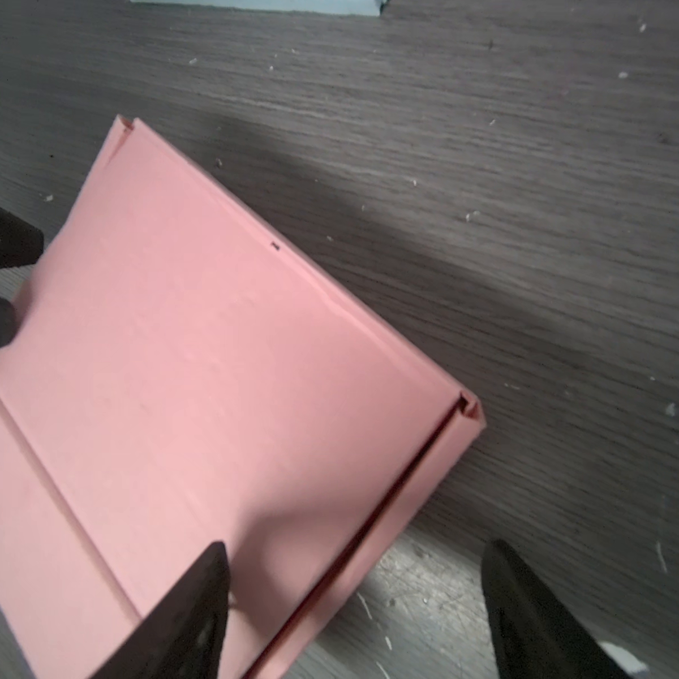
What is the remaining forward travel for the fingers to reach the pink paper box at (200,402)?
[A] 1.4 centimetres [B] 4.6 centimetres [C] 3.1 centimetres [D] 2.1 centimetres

[C] 3.1 centimetres

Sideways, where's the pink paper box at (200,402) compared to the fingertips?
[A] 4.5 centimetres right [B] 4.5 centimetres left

[B] 4.5 centimetres left

